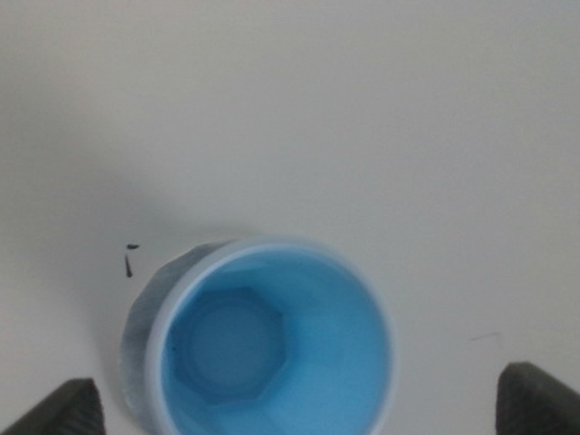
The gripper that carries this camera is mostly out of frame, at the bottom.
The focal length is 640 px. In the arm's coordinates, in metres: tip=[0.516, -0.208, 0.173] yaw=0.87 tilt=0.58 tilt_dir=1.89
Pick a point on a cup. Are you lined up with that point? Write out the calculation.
Cup: pixel (263, 361)
Where the gripper would land: (191, 382)
Gap right in the image ~ 0.027 m
Gap up in the image ~ 0.007 m
Image right, in the arm's axes = (cos(yaw), sin(yaw)) = (cos(0.87), sin(0.87)) = (0.645, 0.764)
Image up, in the arm's axes = (-sin(yaw), cos(yaw)) = (-0.764, 0.645)
Move = gap right * image right + gap up * image up = 0.027 * (0.645, 0.764) + 0.007 * (-0.764, 0.645) = (0.012, 0.025) m
Goal = tip + move = (0.516, -0.208) + (0.012, 0.025) = (0.528, -0.183) m
Distance to move = sqrt(0.012**2 + 0.025**2) = 0.028 m
Lined up (within 0.02 m)? 0.028 >= 0.02, so no
